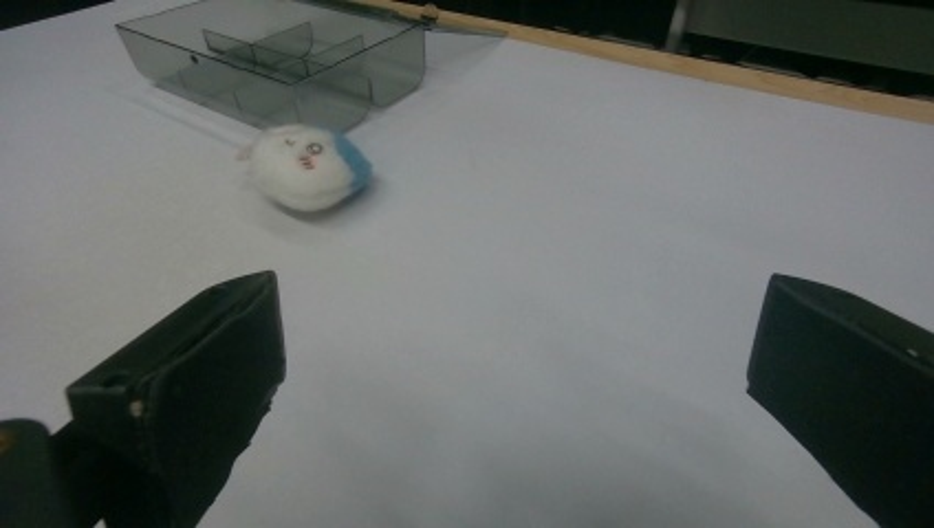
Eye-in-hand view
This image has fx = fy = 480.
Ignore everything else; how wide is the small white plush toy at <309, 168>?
Around 5 cm
